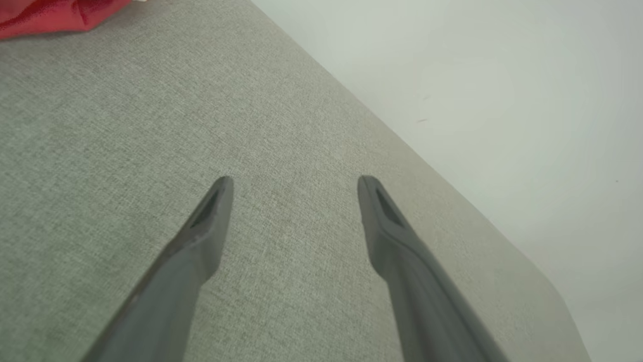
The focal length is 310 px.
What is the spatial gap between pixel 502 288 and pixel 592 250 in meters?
0.600

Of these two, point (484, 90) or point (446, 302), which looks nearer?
point (446, 302)

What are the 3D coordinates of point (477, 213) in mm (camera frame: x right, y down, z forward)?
(251, 53, 520)

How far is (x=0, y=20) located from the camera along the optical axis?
12.5 cm

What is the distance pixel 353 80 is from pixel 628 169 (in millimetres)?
599

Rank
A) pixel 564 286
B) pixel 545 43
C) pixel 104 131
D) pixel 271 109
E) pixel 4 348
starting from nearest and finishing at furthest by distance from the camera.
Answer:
pixel 4 348
pixel 104 131
pixel 271 109
pixel 545 43
pixel 564 286

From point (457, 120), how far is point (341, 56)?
269mm

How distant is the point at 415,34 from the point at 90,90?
546mm

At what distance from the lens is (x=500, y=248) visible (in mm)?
500

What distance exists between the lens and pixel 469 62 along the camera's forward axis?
580 millimetres

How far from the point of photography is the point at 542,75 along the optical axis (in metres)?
0.577

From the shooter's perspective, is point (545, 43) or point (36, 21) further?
point (545, 43)

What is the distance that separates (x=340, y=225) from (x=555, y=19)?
1.826ft

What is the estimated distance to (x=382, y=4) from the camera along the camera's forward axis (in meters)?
0.538

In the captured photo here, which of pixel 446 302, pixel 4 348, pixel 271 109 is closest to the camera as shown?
pixel 446 302

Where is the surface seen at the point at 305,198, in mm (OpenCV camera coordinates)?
(-12, 13, 229)

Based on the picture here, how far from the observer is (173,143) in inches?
6.91

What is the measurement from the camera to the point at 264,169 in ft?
0.705

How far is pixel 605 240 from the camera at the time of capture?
77.8 cm

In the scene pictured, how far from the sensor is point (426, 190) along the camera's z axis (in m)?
0.408

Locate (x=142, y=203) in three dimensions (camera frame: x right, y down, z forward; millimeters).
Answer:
(-90, 12, 148)

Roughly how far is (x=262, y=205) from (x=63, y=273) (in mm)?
110

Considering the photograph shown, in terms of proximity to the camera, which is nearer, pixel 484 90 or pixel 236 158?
pixel 236 158
